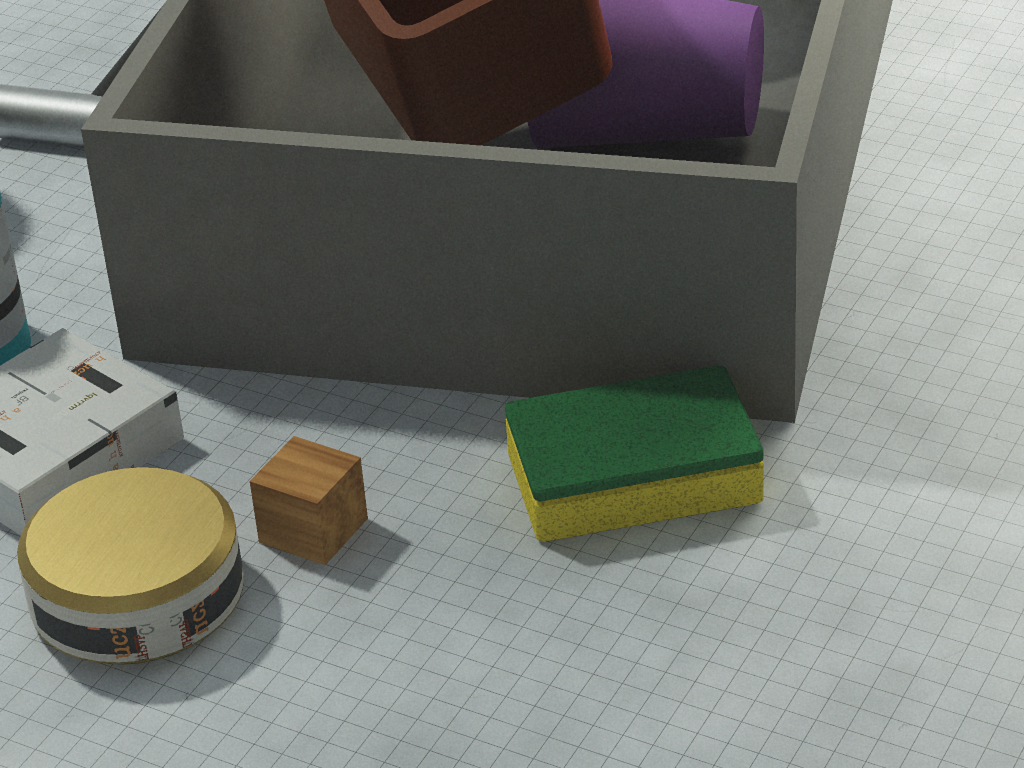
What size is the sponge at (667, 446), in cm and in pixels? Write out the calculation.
Real size ≈ 9.8 cm
Edge pixels: (515, 473), (754, 431)
Size in pixels = √((754 - 515)² + (473 - 431)²) = 243 px
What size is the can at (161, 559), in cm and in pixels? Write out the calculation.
Real size ≈ 8.3 cm
Edge pixels: (23, 587), (238, 544)
Size in pixels = √((238 - 23)² + (587 - 544)²) = 219 px
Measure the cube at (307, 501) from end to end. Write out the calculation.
Real size ≈ 4.5 cm
Edge pixels: (290, 552), (326, 446)
Size in pixels = √((326 - 290)² + (552 - 446)²) = 112 px
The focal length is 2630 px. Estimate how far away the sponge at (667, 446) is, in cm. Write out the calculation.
Depth = focal length × real size / size in pixels = 2630 × 9.8 / 243 = 106.1 cm
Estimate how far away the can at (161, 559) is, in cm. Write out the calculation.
Depth = focal length × real size / size in pixels = 2630 × 8.3 / 219 = 99.7 cm
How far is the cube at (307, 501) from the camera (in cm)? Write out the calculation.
Depth = focal length × real size / size in pixels = 2630 × 4.5 / 112 = 105.7 cm
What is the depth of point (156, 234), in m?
1.12
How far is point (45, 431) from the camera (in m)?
1.09
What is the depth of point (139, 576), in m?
1.00
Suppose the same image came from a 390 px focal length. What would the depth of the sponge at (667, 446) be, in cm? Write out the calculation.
Depth = focal length × real size / size in pixels = 390 × 9.8 / 243 = 15.7 cm
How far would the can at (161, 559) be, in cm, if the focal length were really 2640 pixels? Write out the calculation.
Depth = focal length × real size / size in pixels = 2640 × 8.3 / 219 = 100.1 cm
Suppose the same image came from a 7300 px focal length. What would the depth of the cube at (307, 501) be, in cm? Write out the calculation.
Depth = focal length × real size / size in pixels = 7300 × 4.5 / 112 = 293.3 cm
